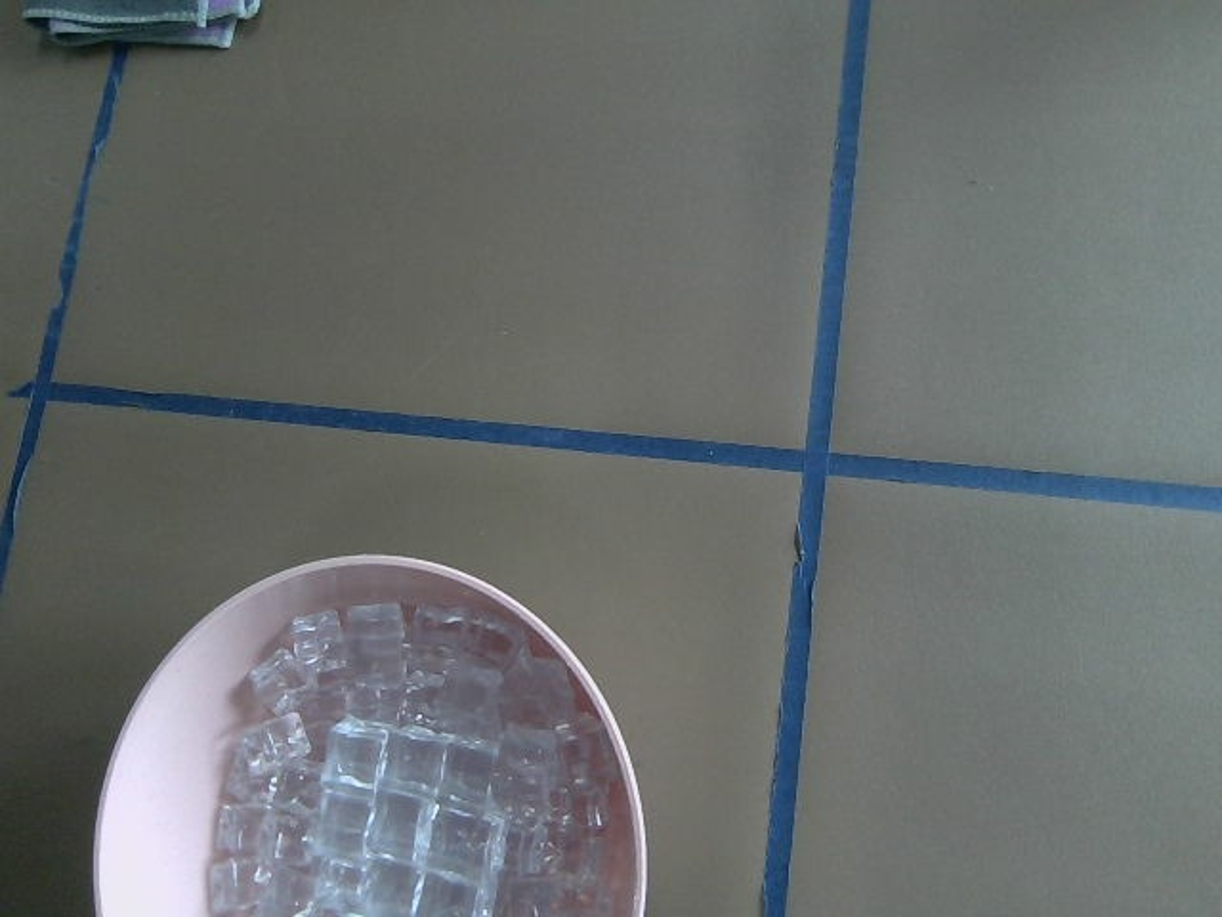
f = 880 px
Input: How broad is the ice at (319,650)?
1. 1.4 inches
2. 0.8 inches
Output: 2.
